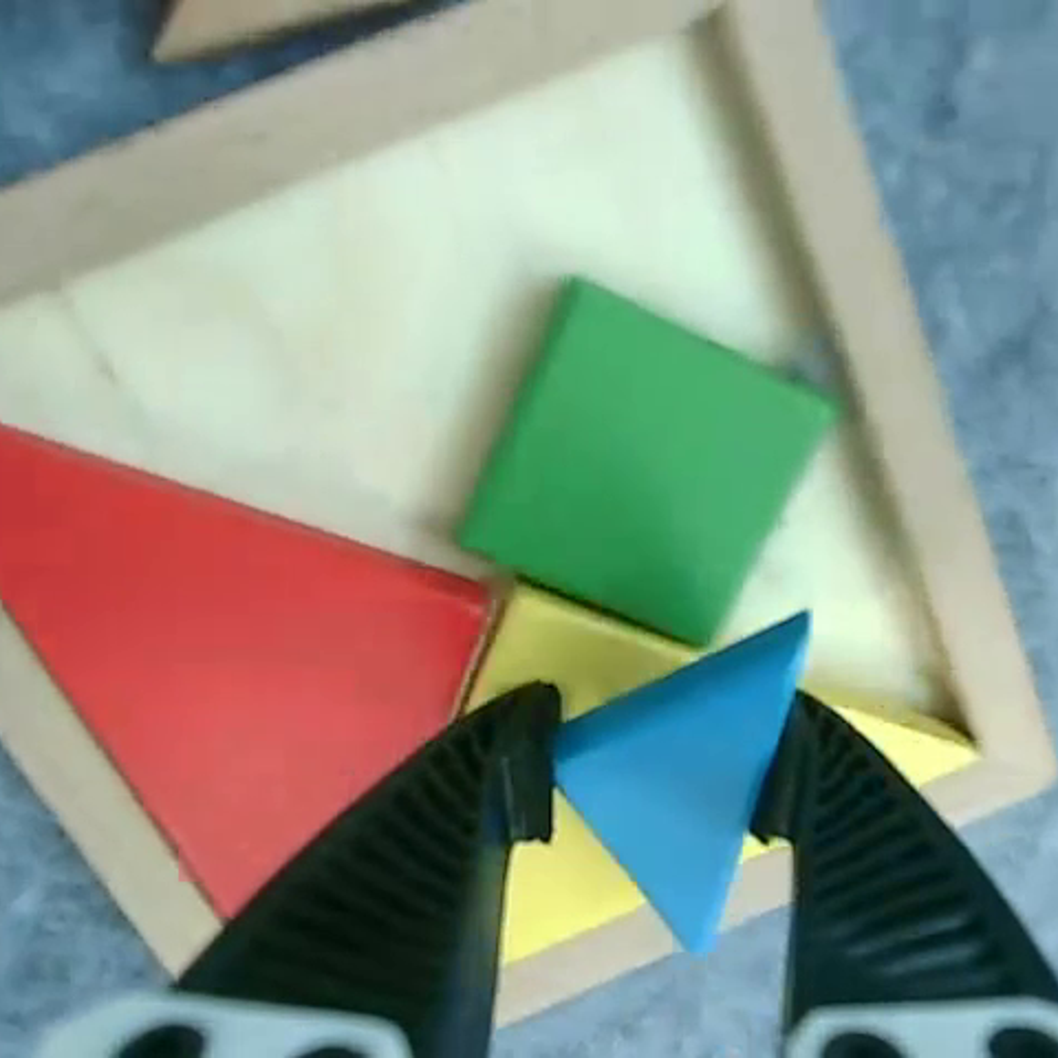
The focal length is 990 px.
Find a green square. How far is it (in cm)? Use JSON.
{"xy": [649, 457], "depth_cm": 11.7}
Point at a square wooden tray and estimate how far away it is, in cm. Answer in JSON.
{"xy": [12, 254], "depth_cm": 10.2}
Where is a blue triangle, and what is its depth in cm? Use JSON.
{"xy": [664, 765], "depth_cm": 10.6}
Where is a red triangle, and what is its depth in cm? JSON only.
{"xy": [247, 655], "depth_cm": 11.7}
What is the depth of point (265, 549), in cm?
11.4
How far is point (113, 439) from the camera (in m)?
0.115
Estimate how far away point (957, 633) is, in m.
0.133
